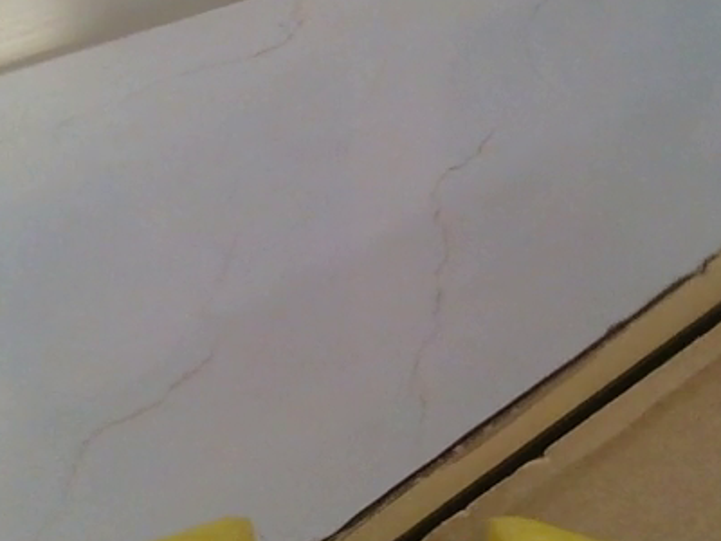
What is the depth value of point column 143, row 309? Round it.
Roughly 37 cm
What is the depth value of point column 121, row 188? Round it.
Roughly 42 cm
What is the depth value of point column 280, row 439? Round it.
Roughly 33 cm
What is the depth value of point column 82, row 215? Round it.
Roughly 41 cm
